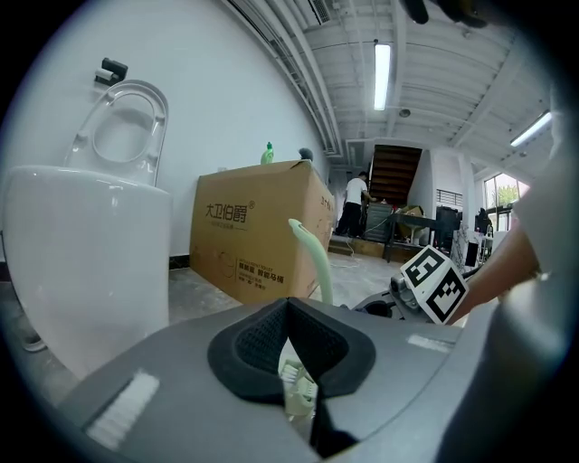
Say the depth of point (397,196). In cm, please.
371
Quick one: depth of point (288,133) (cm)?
174
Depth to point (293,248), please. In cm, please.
49
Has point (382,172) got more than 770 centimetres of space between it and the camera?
No.
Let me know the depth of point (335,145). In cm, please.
301
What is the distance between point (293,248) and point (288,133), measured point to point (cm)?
194
